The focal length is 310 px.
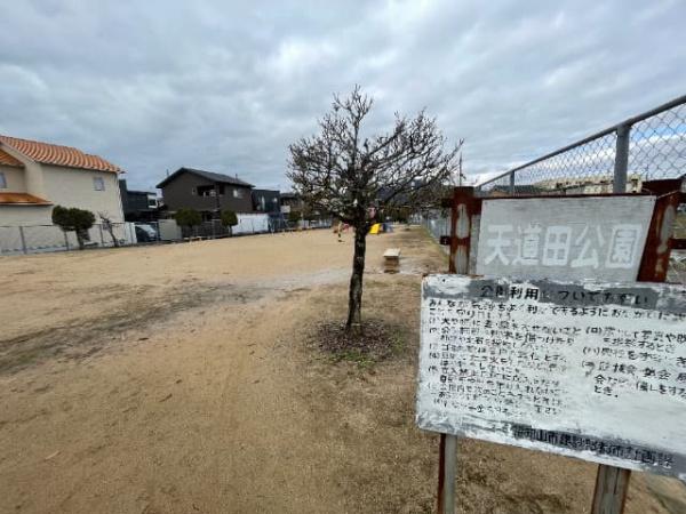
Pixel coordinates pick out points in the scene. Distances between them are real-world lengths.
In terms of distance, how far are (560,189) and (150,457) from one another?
4.51 metres

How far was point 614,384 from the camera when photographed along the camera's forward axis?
134 cm

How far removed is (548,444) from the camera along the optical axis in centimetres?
143

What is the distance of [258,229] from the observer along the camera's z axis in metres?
35.6

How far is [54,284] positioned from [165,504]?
1041 centimetres

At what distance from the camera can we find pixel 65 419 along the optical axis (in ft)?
10.4

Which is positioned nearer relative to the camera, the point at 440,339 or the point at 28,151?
the point at 440,339

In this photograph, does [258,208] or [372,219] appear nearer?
[372,219]

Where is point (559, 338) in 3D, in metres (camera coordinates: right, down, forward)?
(0.95, 0.36, 1.36)

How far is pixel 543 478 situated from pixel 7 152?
31.9 metres

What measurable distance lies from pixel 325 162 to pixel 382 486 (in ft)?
12.0

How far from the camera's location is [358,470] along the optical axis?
2471mm

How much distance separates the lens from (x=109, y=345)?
4941 millimetres

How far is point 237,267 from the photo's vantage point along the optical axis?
39.3 feet

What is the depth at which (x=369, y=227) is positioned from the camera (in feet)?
14.5

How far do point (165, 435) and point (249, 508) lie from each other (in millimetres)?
1234

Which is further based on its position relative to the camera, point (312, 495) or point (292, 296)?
point (292, 296)

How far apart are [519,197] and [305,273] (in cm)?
933

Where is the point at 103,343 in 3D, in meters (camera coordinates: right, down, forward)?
(-3.89, 1.40, 5.04)

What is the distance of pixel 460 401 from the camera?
1555 millimetres

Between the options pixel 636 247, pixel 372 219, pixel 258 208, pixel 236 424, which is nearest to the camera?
pixel 636 247

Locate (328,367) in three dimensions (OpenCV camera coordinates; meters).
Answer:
(-0.19, 1.44, 4.04)

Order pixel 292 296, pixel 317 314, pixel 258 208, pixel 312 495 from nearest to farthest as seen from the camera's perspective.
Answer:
pixel 312 495 → pixel 317 314 → pixel 292 296 → pixel 258 208
